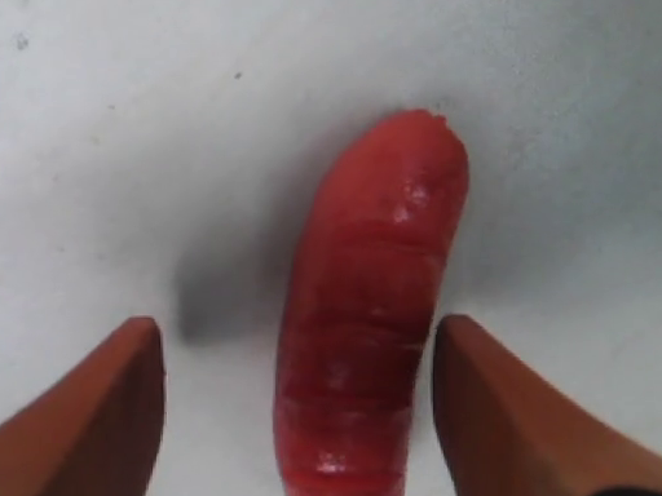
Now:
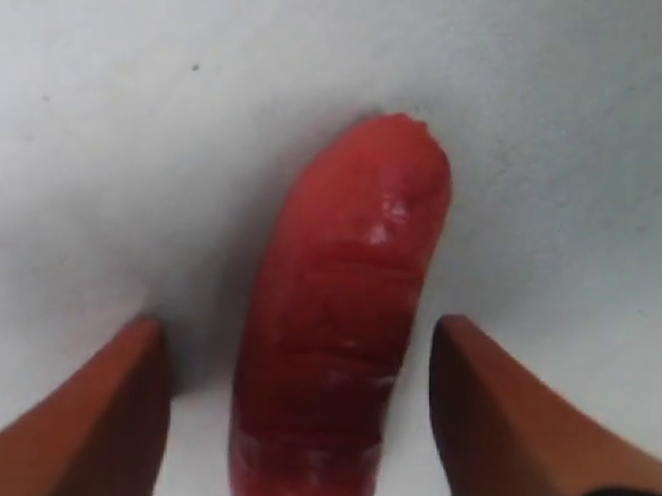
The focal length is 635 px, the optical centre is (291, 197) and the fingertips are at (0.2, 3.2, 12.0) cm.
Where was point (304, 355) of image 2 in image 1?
[339, 322]
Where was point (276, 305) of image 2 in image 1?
[312, 277]
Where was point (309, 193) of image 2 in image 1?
[341, 178]
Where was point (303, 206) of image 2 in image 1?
[335, 190]
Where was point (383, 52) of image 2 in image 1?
[404, 54]
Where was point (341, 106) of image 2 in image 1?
[368, 103]
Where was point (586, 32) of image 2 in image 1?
[593, 31]
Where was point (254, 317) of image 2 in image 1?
[293, 288]
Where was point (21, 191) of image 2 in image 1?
[88, 187]
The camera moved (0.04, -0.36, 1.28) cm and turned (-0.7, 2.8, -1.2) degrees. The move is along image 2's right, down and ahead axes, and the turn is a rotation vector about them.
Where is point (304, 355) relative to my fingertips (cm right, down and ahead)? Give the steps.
In image 1: (339, 322)
Lens distortion: small
Corrected for the turn = (339, 322) rotated by (0.7, -2.8, 1.2) degrees = (305, 314)
Shift in y = 314 - 355 = -41 px
Pixels from centre = 314 - 197 = 117 px
Depth = (focal length * move down - pixels from centre * move ahead) / shift = (635 * (-0.36) - 117 * 1.28) / (-41) = (-228.6 - 149.76) / (-41) = -378.36 / (-41) = 9.2 cm
Right of the camera = (x - centre x) * depth / focal length = (304 - 291) * 9.2 / 635 = 0.2 cm
Down from the camera = (y - centre y) * depth / focal length = (355 - 197) * 9.2 / 635 = 2.3 cm
From the fingertips = (right, down, depth) - fingertips = (0.2, 2.3, 9.2) - (0.2, 3.2, 12.0) = (0.0, -0.9, -2.8) cm
Would closing now pinch that exact spot? maybe
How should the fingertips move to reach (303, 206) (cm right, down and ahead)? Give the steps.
In image 1: (335, 190)
Lens distortion: small
Corrected for the turn = (335, 190) rotated by (0.7, -2.8, 1.2) degrees = (304, 183)
Shift in y = 183 - 206 = -23 px
Pixels from centre = 183 - 197 = -14 px
Depth = (focal length * move down - pixels from centre * move ahead) / shift = (635 * (-0.36) - (-14) * 1.28) / (-23) = (-228.6 - (-17.92)) / (-23) = -210.68 / (-23) = 9.2 cm
Right of the camera = (x - centre x) * depth / focal length = (303 - 291) * 9.2 / 635 = 0.2 cm
Down from the camera = (y - centre y) * depth / focal length = (206 - 197) * 9.2 / 635 = 0.1 cm
From the fingertips = (right, down, depth) - fingertips = (0.2, 0.1, 9.2) - (0.2, 3.2, 12.0) = (0.0, -3.1, -2.8) cm
Would closing now pinch that exact spot? no
